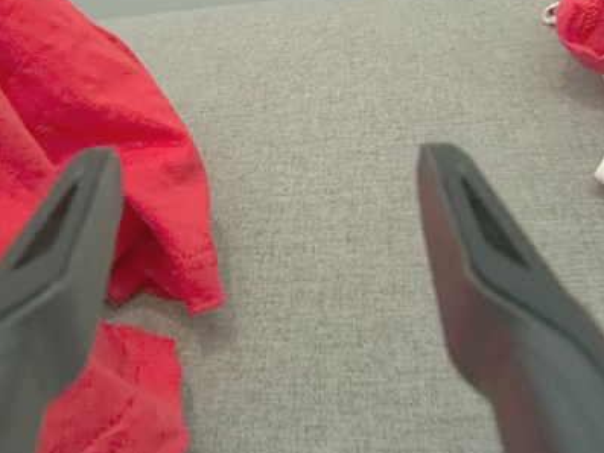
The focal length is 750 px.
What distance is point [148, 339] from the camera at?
9.4 inches

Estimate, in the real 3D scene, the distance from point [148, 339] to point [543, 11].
10.7 inches

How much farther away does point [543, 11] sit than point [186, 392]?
5.9 inches

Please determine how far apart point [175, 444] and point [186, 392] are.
1.5 inches

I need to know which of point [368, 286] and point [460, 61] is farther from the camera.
point [460, 61]

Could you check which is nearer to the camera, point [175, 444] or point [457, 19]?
point [175, 444]

